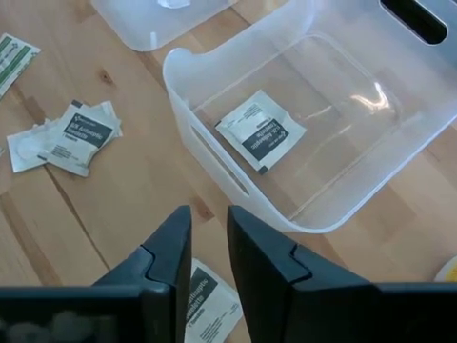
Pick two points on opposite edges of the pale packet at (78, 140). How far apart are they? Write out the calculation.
Real size ≈ 6.9 cm
Endpoints: (58, 166), (109, 102)
Size in pixels = √((109 − 58)² + (166 − 102)²) = 82 px
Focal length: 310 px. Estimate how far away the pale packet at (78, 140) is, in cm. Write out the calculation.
Distance = focal length × real size / size in pixels = 310 × 6.9 / 82 = 26.1 cm
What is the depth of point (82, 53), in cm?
28.4
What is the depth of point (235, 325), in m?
0.22
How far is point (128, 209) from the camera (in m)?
0.24
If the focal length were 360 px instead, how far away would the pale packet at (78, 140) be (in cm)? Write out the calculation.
Distance = focal length × real size / size in pixels = 360 × 6.9 / 82 = 30.3 cm
